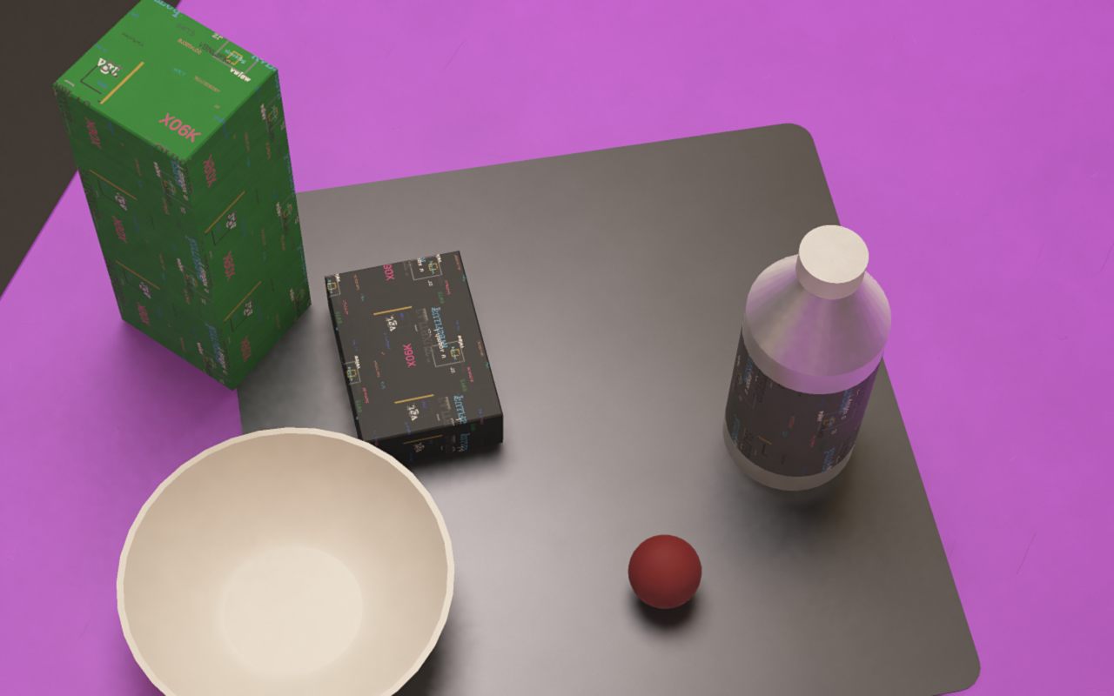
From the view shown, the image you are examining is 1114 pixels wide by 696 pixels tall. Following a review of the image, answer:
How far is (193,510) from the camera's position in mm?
968

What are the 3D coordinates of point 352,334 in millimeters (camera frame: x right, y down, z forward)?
(-101, -7, 1014)

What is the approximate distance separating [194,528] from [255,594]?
0.042 metres

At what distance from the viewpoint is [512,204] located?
1.092 meters

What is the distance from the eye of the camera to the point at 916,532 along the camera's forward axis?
99.9cm

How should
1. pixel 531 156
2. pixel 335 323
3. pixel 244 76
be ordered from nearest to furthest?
pixel 244 76, pixel 335 323, pixel 531 156

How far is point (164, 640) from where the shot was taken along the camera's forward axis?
3.075ft

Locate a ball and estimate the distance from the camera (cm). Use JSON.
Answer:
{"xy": [665, 572], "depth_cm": 94.9}

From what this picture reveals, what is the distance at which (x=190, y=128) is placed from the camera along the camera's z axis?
0.873 metres

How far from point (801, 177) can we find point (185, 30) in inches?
14.26

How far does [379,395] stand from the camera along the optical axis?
997 mm

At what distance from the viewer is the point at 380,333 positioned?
1.015 m

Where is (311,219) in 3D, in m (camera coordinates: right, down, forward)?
(-0.129, -0.068, 1.084)

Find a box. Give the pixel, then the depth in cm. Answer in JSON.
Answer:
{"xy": [189, 187], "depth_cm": 87.9}

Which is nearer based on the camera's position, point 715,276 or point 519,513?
point 519,513

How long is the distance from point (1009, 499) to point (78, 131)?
47.6 centimetres

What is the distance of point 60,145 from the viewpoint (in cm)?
223.7

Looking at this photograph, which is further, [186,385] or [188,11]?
[188,11]

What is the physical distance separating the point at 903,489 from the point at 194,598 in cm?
34.6
